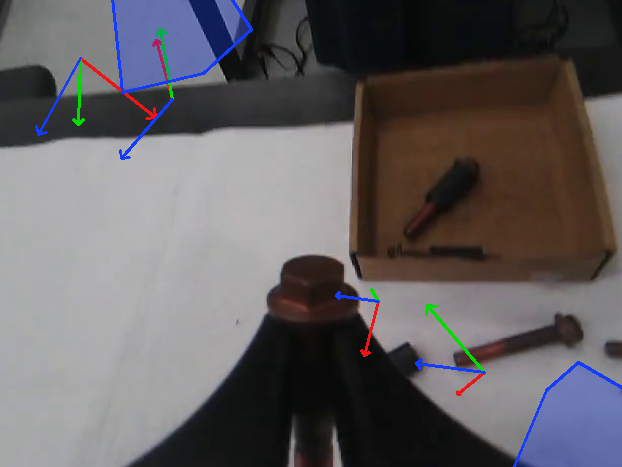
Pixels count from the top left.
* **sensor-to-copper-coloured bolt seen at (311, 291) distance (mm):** 100
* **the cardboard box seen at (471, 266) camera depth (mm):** 294
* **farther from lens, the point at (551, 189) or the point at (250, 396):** point at (551, 189)
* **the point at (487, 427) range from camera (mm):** 276
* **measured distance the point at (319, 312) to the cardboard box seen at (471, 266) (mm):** 213
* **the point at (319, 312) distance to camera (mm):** 102
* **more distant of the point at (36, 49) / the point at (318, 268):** point at (36, 49)
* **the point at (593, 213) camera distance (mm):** 286
